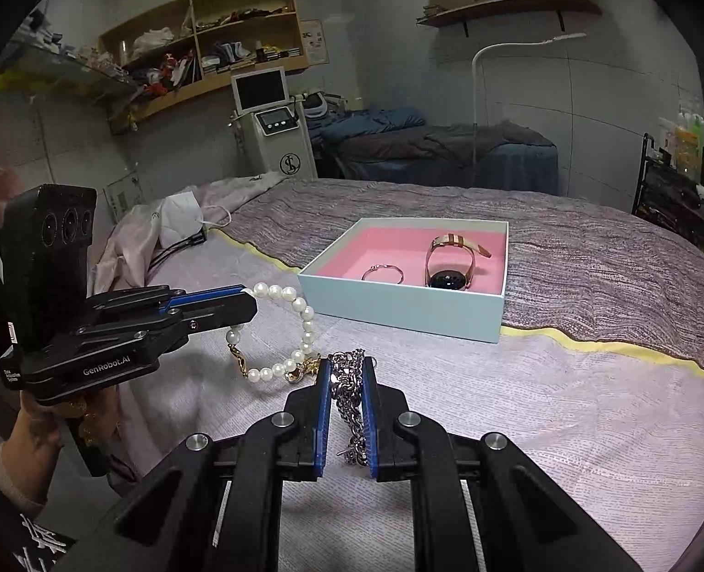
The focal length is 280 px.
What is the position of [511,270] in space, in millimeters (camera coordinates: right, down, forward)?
(183, -19, 288)

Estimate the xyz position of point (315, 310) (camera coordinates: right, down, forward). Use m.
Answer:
(-0.039, 0.026, 0.302)

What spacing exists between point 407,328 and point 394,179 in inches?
46.28

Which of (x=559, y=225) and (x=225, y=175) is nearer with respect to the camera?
(x=559, y=225)

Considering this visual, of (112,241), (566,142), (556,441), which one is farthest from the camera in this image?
(566,142)

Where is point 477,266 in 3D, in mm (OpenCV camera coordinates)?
(148, -24, 309)

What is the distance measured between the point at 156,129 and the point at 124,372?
2.153 meters

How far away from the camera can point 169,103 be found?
1241mm

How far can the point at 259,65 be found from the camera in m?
1.367

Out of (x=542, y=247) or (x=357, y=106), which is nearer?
(x=542, y=247)

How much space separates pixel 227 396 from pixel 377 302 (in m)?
0.160

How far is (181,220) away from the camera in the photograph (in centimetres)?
50.7

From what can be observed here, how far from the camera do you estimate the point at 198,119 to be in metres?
1.541

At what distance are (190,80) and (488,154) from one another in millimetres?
1802

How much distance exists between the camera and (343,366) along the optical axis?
11.8cm

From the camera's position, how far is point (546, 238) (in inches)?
12.06

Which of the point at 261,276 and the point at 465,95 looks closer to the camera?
the point at 261,276

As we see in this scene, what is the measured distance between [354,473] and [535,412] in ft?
0.417

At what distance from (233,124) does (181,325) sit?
1.808 meters

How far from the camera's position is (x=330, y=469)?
0.496 feet

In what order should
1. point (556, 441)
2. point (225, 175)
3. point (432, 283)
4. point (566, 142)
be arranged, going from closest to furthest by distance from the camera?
point (556, 441) → point (432, 283) → point (566, 142) → point (225, 175)

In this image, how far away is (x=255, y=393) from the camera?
22.0 cm

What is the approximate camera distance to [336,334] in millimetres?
267
